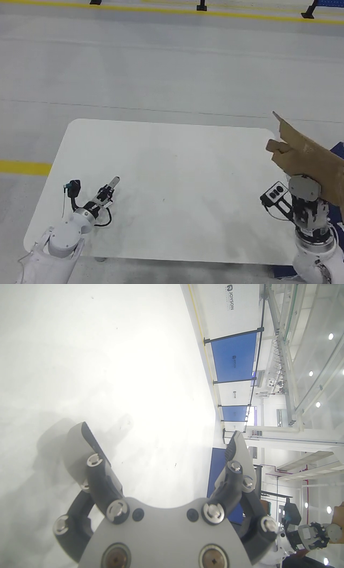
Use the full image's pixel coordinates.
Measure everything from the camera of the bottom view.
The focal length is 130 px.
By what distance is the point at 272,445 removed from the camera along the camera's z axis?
19.774 ft

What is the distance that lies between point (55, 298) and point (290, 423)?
7952mm

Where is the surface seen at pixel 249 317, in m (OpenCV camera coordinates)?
(1.519, -2.004, 2.209)

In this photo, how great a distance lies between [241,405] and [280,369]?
3452mm

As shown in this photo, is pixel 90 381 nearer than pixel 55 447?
No

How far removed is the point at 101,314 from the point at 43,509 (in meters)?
0.186

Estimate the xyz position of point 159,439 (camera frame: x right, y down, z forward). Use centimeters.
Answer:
(-1.3, 2.5, 24.0)

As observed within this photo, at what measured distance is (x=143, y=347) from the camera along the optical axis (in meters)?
0.184

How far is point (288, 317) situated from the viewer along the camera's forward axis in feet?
14.715

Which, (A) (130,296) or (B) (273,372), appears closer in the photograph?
(A) (130,296)

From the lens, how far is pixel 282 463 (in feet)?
24.969

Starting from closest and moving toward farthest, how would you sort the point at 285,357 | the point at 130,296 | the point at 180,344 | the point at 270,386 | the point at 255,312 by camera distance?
the point at 130,296
the point at 180,344
the point at 255,312
the point at 285,357
the point at 270,386

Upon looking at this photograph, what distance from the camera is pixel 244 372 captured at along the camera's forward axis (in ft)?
10.920

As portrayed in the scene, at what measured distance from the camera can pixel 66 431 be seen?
0.343 feet

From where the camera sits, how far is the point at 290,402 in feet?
17.895

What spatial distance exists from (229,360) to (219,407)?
7.606 ft

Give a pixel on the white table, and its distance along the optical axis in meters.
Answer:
(80, 364), 0.112 meters

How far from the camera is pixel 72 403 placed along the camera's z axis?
0.109 metres
